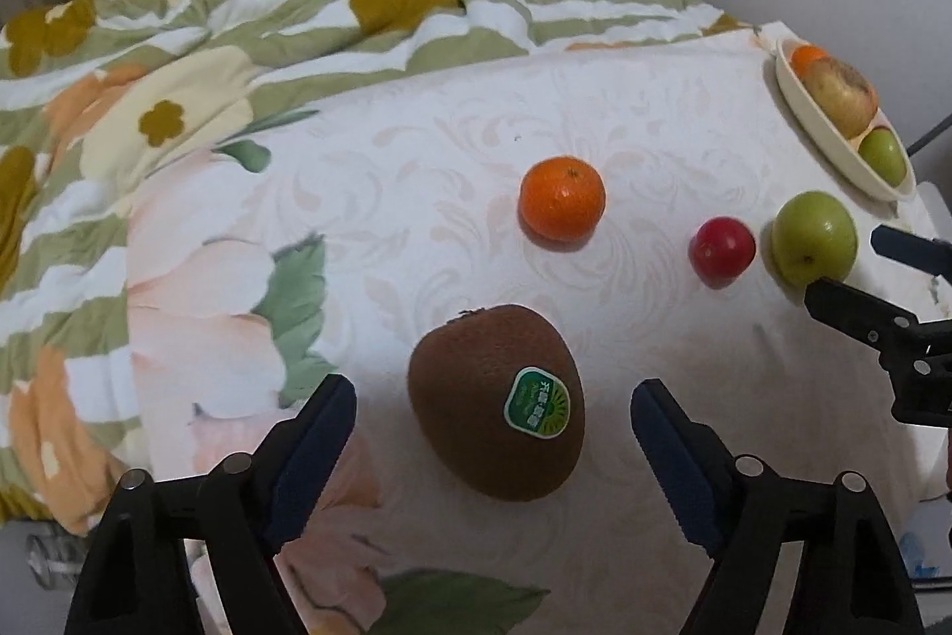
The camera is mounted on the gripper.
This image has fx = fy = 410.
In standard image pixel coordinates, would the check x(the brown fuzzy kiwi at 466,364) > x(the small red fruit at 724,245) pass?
No.

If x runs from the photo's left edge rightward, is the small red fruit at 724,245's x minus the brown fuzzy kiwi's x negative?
No.

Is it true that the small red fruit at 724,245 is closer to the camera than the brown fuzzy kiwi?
No.

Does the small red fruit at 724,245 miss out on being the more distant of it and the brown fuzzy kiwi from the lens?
No.

